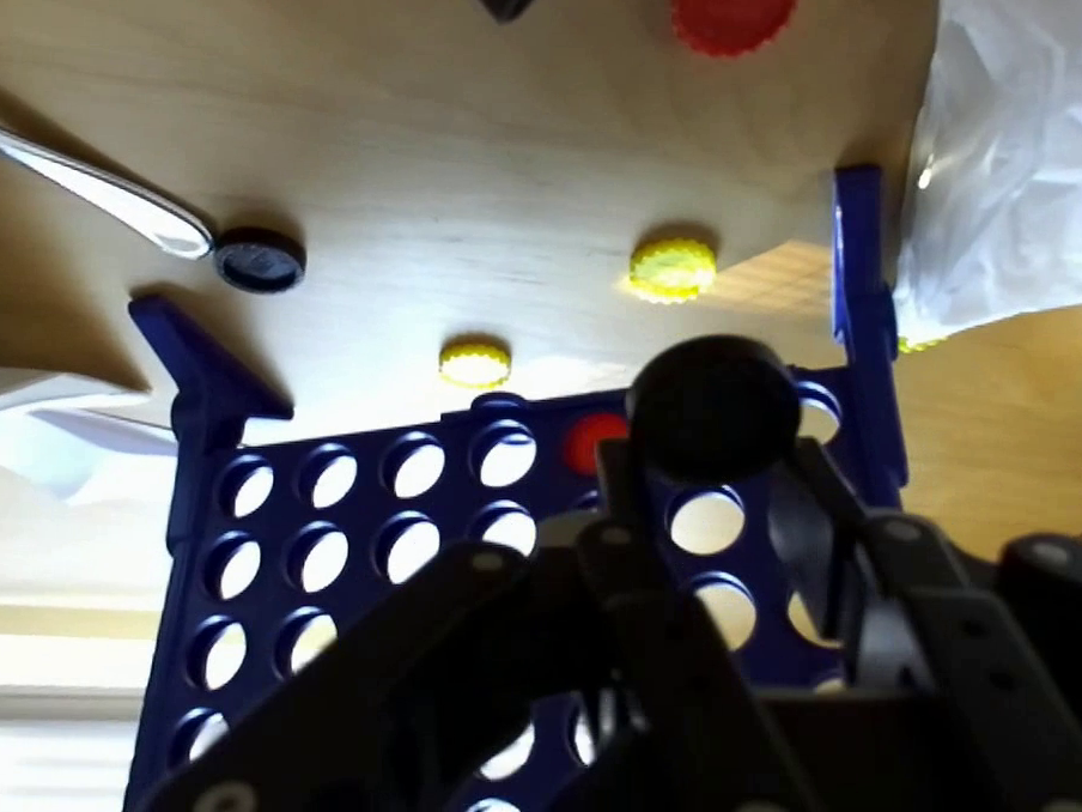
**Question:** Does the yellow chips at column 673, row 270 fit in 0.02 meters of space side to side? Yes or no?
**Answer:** no

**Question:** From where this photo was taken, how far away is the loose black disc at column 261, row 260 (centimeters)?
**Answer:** Its depth is about 31.1 centimeters.

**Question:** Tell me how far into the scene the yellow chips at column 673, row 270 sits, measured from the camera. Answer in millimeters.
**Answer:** I'd estimate 320 millimeters.

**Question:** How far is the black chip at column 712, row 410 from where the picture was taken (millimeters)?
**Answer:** Roughly 170 millimeters.

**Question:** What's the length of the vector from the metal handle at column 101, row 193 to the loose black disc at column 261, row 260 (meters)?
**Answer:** 0.054 meters or so.

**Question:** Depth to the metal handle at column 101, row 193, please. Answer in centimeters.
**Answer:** 28.2 centimeters, roughly.

